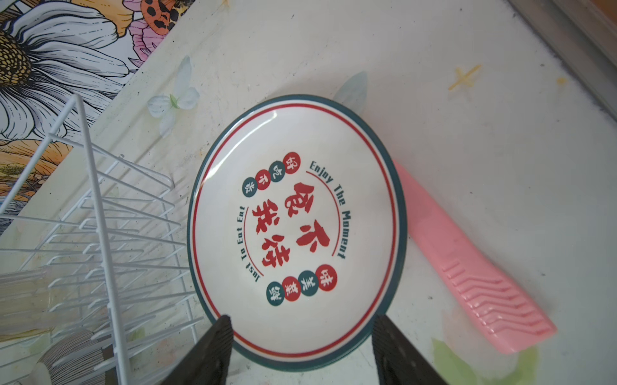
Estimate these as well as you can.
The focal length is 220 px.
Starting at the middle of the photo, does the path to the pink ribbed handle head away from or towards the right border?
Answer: towards
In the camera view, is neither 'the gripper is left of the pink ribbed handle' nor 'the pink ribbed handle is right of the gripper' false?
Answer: yes
